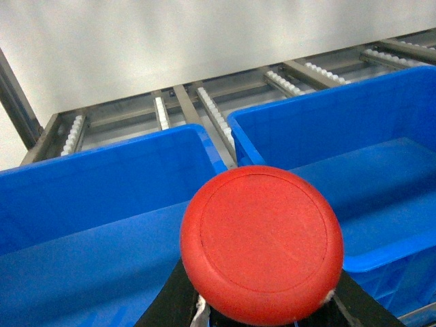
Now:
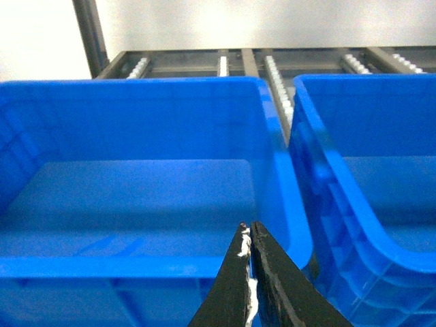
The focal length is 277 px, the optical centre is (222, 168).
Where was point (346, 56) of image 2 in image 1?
[268, 73]
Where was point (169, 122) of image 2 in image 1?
[123, 183]
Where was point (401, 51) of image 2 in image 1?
[311, 59]
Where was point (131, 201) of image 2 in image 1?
[103, 271]
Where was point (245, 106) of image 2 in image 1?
[190, 151]
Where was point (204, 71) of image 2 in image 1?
[142, 114]
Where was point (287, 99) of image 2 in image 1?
[227, 126]
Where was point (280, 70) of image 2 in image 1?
[213, 98]
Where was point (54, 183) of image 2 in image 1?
[15, 276]
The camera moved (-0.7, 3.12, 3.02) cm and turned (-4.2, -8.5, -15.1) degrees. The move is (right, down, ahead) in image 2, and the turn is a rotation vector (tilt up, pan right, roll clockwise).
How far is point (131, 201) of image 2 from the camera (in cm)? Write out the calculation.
Match in image 1: (103, 271)
Lens distortion: small
Without the rotation = (103, 271) rotated by (4.2, 8.5, 15.1) degrees = (132, 217)
Shift in y = 217 - 201 = 16 px
Pixels from centre = 217 - 168 = 49 px
Depth = (focal length × move down - pixels from centre × move ahead) / shift = (277 × 3.12 - 49 × 3.02) / 16 = (864.24 - 147.98) / 16 = 716.26 / 16 = 44.8 cm
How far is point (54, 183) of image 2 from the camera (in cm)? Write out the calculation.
Match in image 1: (15, 276)
Lens distortion: small
Without the rotation = (15, 276) rotated by (4.2, 8.5, 15.1) degrees = (60, 199)
Shift in y = 199 - 183 = 16 px
Pixels from centre = 199 - 168 = 31 px
Depth = (focal length × move down - pixels from centre × move ahead) / shift = (277 × 3.12 - 31 × 3.02) / 16 = (864.24 - 93.62) / 16 = 770.62 / 16 = 48.2 cm
